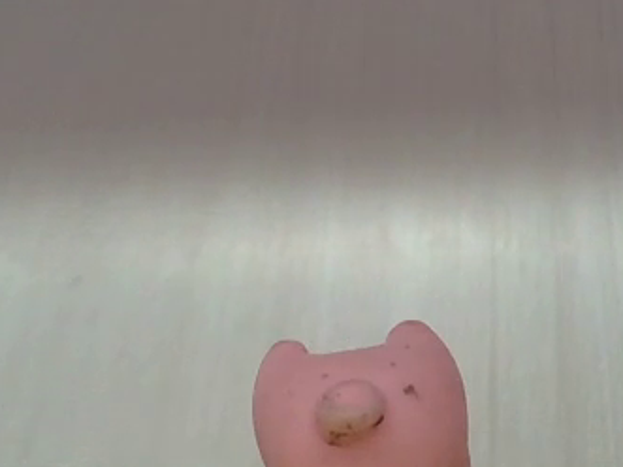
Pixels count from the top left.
distance camera the spot at 17,330
Answer:
Roughly 16.8 cm
From this vantage point, how far off is the shelf at 249,113?
Answer:
Roughly 18.3 cm
The pink pig at 352,452 is how far from the camera?
Answer:
Roughly 7.7 cm
